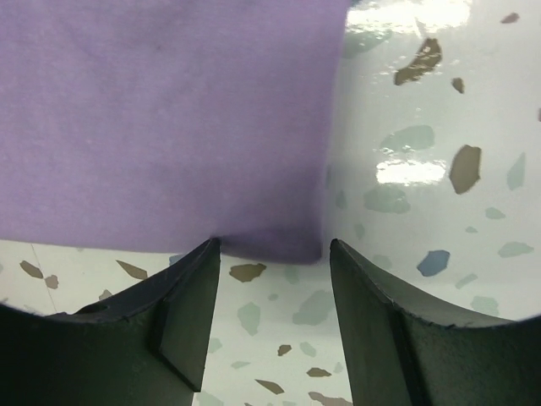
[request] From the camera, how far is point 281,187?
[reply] 137 millimetres
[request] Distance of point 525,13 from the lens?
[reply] 114 millimetres
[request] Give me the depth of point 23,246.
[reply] 178 millimetres
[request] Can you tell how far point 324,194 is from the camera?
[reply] 145 millimetres
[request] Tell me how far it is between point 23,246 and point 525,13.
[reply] 249 millimetres
